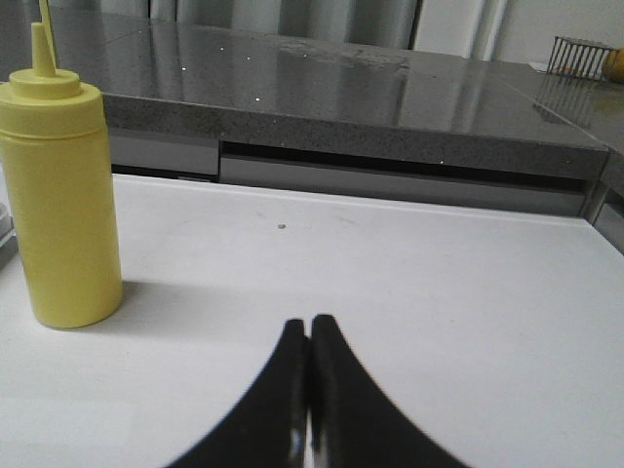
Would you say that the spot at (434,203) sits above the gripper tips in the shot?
yes
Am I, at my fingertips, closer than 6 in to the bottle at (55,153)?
no
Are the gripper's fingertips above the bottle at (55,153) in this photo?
no
